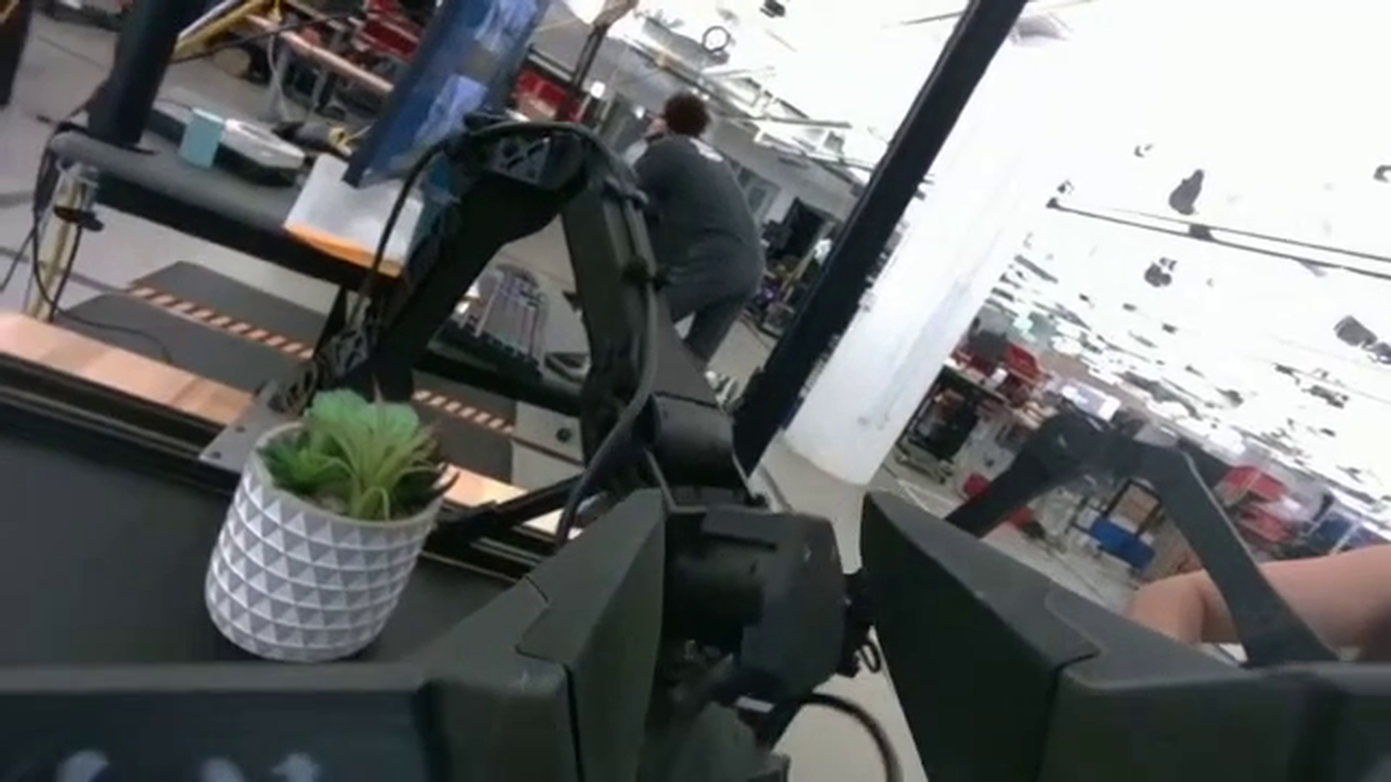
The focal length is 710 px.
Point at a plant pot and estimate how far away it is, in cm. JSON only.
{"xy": [311, 568], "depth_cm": 45.3}
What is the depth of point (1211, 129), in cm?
367.6
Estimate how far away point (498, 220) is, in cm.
50.7
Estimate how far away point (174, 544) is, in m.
0.52
